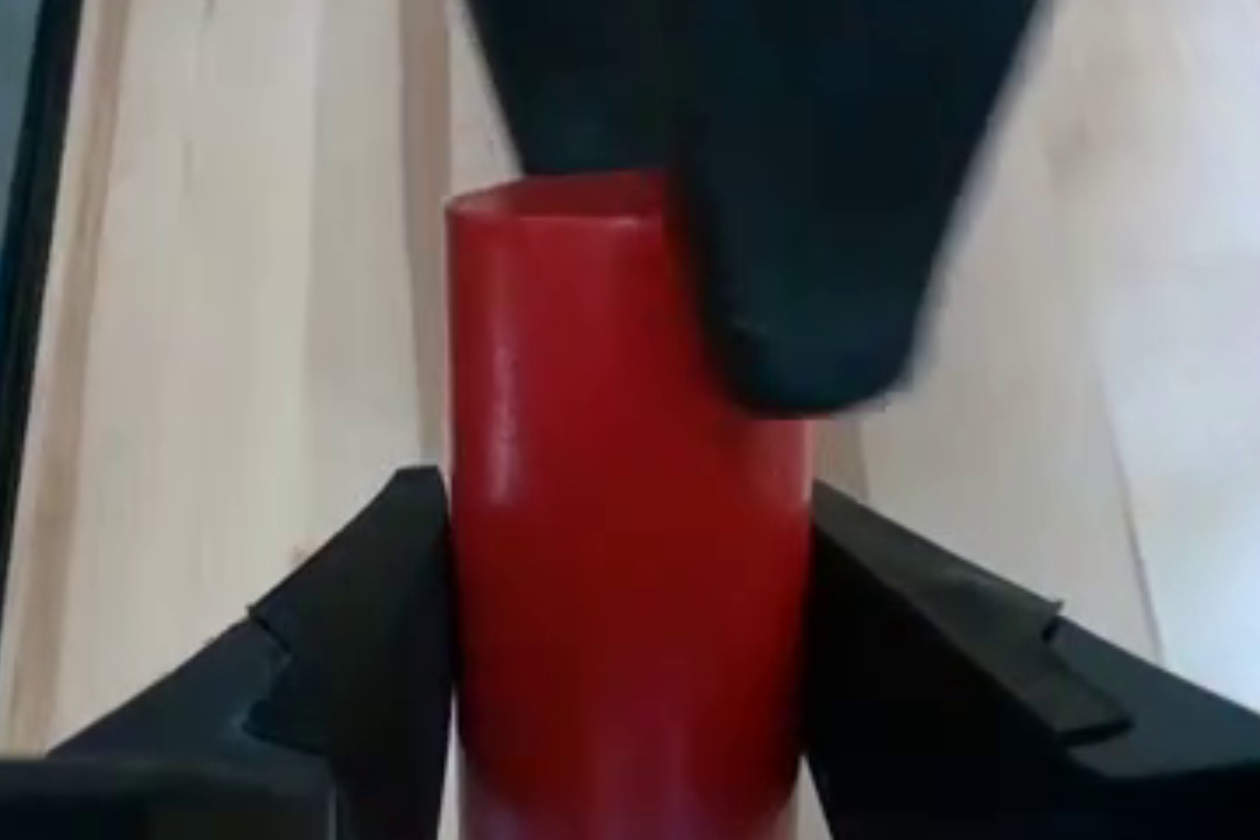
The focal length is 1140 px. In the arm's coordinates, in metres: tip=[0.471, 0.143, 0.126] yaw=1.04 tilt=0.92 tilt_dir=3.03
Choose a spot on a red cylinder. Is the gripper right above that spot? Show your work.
Red cylinder: at (628, 491)
Where the gripper would land: (621, 520)
Gap right in the image ~ 0.011 m
Gap up in the image ~ -0.006 m (as if seen from straight overhead; perspective puts the point's pixel above the landing spot)
Image right, in the arm's axes = (cos(yaw), sin(yaw)) = (cos(1.04), sin(1.04)) = (0.506, 0.862)
Image up, in the arm's axes = (-sin(yaw), cos(yaw)) = (-0.862, 0.506)
Move = gap right * image right + gap up * image up = 0.011 * (0.506, 0.862) + (-0.006) * (-0.862, 0.506) = (0.011, 0.006) m
Goal = tip + move = (0.471, 0.143) + (0.011, 0.006) = (0.482, 0.149) m
Length of the move = sqrt(0.011**2 + 0.006**2) = 0.013 m
Lined up (within 0.02 m)? 0.013 < 0.02, so yes
